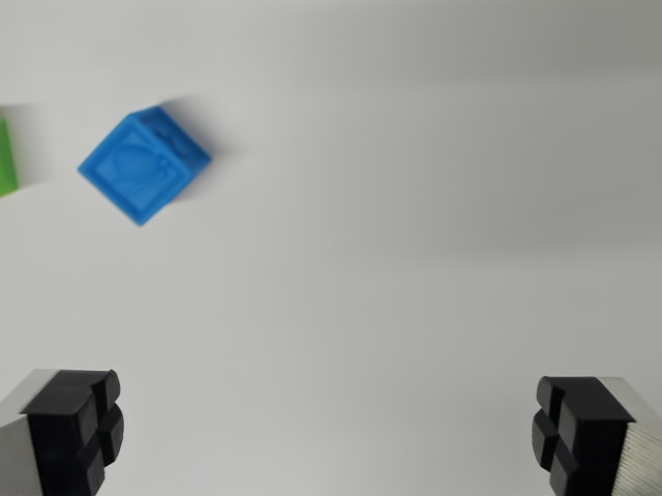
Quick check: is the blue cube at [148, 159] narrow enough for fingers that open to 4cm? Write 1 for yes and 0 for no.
0

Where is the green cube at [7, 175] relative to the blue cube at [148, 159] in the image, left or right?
left

